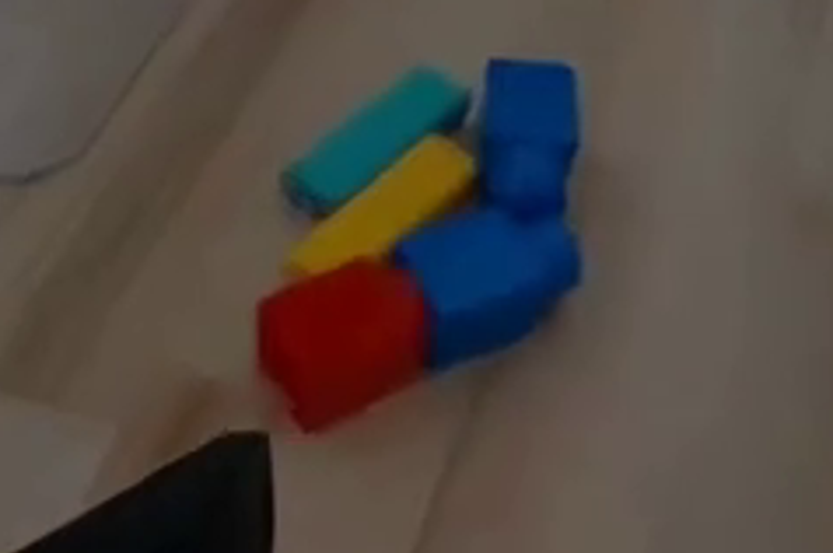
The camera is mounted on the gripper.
In camera coordinates, the short red block at x=344, y=316 has a depth of 331 mm.
In camera coordinates, the small yellow plastic brick at x=421, y=183 has a depth of 387 mm.
The span of the short red block at x=344, y=316 from edge to edge is 51 mm.
A string stretched from the short red block at x=344, y=316 to the small yellow plastic brick at x=421, y=183 would measure 73 mm.
